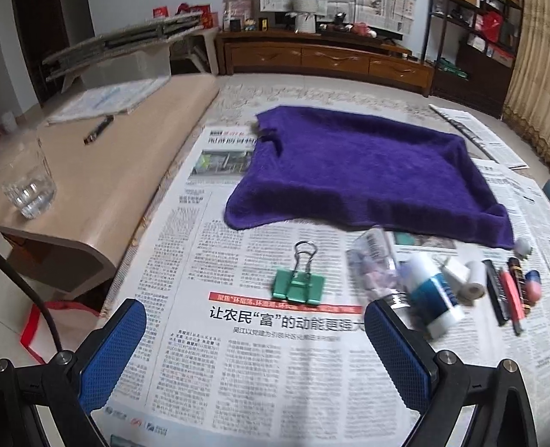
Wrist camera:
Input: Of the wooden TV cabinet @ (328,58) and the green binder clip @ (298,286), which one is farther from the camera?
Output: wooden TV cabinet
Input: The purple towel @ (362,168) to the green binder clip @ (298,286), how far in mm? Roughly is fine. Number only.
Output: 205
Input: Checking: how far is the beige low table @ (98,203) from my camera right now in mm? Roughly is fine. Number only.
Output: 235
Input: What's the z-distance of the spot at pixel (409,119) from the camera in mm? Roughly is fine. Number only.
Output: 484
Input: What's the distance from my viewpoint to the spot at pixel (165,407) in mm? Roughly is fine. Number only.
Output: 151
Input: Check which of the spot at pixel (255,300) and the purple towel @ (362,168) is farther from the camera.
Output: purple towel @ (362,168)
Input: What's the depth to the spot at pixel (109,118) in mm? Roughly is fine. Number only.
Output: 360
